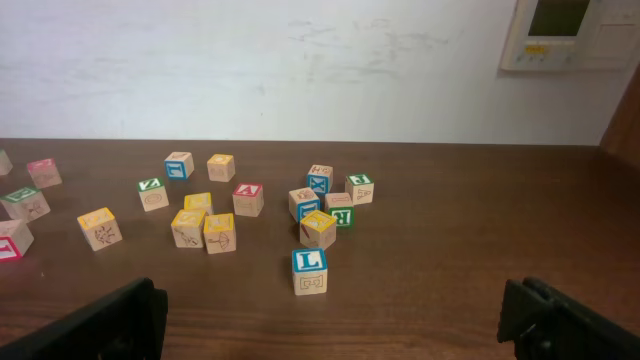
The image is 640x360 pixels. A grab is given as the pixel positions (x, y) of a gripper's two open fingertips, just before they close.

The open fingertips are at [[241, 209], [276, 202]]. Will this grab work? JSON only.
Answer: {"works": false, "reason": "finger_hits_object"}

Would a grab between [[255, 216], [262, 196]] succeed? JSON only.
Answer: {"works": true}

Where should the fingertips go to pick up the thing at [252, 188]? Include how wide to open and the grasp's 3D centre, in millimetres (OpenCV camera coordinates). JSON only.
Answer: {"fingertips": [[230, 202], [268, 207]], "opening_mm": 53, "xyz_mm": [-88, 35, 424]}

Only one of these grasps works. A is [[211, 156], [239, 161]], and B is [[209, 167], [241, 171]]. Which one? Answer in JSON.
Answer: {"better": "B", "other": "misses"}

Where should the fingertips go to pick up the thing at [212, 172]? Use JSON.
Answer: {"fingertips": [[206, 170], [238, 174]]}

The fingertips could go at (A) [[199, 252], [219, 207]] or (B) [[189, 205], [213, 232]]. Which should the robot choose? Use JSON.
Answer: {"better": "A", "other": "finger_hits_object"}

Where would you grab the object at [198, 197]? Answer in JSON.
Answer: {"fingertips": [[195, 253], [221, 206]]}

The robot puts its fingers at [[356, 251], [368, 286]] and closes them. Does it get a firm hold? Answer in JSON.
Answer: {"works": false, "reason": "misses"}

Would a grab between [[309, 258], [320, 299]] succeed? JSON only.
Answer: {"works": true}

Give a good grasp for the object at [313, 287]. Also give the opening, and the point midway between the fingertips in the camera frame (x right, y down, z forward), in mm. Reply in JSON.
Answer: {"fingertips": [[281, 280], [335, 275]], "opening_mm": 53, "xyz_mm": [-8, 97, 316]}

